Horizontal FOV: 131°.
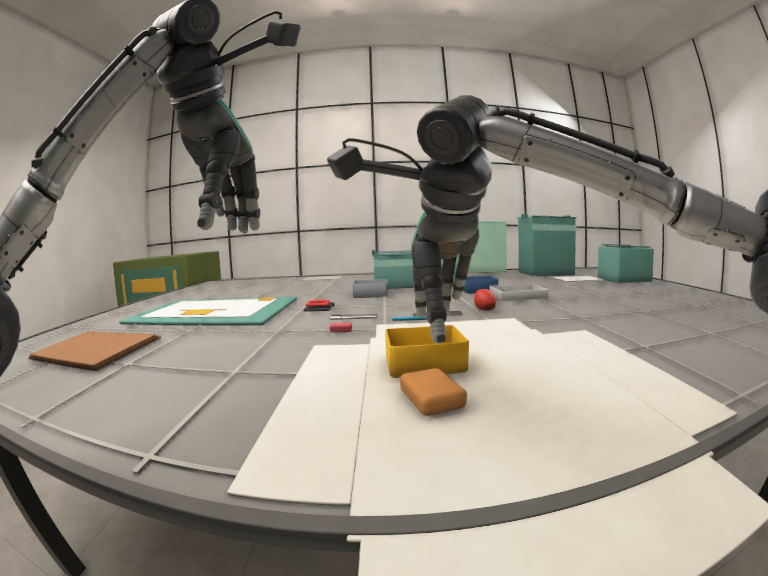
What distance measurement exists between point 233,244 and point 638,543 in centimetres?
282.9

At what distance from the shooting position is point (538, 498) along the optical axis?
8.36 inches

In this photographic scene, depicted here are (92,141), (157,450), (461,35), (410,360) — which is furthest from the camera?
(461,35)

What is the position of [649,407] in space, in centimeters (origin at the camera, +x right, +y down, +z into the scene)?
(32.9, 14.8, 30.7)

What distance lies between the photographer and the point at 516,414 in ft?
1.16

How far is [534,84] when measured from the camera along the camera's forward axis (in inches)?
91.47

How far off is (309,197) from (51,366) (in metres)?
2.21

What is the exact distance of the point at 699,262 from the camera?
1.79m

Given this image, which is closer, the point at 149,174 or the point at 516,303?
the point at 516,303

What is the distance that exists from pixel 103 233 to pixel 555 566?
2.96 metres

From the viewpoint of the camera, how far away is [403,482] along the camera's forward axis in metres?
0.26

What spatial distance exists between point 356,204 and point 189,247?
1486 millimetres

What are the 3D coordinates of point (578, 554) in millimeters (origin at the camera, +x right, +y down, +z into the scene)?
(131, 180, 149)

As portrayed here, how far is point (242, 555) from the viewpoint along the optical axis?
75.4 centimetres

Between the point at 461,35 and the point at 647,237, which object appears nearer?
the point at 461,35

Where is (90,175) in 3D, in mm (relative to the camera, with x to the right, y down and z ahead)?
(-2177, -835, 1721)

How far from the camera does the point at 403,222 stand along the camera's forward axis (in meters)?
2.52

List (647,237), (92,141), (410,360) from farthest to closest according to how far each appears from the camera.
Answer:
(647,237) → (410,360) → (92,141)

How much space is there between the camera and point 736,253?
1398 millimetres

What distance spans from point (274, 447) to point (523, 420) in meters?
0.27

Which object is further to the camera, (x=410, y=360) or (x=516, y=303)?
(x=516, y=303)

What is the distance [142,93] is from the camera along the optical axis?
2.15 metres

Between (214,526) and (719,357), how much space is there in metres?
0.79
